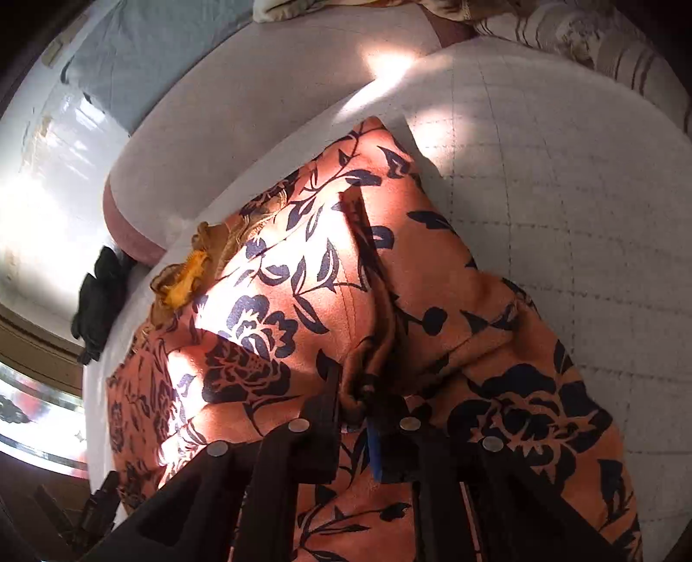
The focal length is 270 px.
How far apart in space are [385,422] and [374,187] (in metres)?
0.111

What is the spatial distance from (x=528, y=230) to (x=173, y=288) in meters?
0.311

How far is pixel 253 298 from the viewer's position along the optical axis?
0.143 m

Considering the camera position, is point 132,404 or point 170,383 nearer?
point 170,383

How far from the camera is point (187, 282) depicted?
228mm

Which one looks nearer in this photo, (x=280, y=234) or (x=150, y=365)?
(x=280, y=234)

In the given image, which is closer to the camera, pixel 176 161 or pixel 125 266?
pixel 176 161

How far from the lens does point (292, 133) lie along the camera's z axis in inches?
12.42

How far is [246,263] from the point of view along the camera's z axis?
6.48 inches

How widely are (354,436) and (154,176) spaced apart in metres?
0.462

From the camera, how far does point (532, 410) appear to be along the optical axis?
73 mm

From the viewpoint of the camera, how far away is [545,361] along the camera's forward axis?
7.5 centimetres

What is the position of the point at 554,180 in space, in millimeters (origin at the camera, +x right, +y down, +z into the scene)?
(111, -68, 102)

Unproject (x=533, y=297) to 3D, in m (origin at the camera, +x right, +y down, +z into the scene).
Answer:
(0.077, -0.003, 0.093)

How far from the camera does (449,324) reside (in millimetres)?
91

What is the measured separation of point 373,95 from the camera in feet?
0.790

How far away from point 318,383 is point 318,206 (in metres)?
0.094
